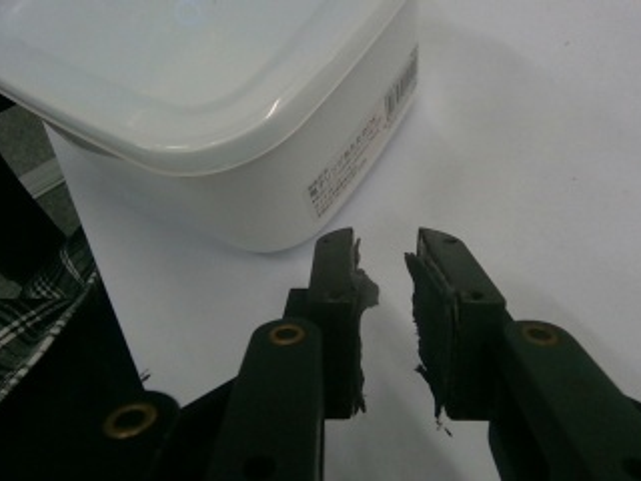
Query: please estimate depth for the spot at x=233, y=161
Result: 102 mm
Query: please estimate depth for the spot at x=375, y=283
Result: 145 mm
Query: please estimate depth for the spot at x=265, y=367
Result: 63 mm
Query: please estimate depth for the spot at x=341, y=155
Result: 137 mm
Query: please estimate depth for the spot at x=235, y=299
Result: 153 mm
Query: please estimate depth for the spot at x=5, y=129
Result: 1212 mm
